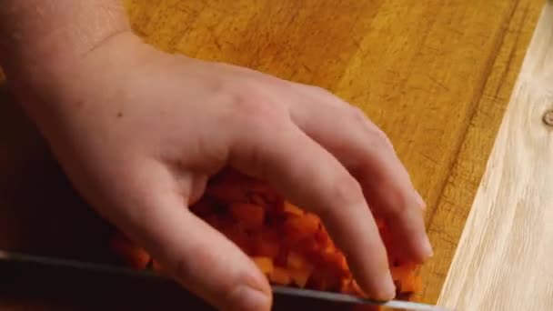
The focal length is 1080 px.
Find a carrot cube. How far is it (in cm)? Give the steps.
Location: (248, 214)
Endpoints: (230, 206), (262, 220)
Apparent size = √((262 − 230)² + (220 − 206)²) = 35 px
Real size ≈ 1.4 cm
Distance = focal length × real size ÷ apparent size = 1080 × 1.4 ÷ 35 = 43.2 cm
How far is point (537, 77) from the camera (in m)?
0.540
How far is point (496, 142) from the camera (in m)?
0.506
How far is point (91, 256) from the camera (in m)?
0.447
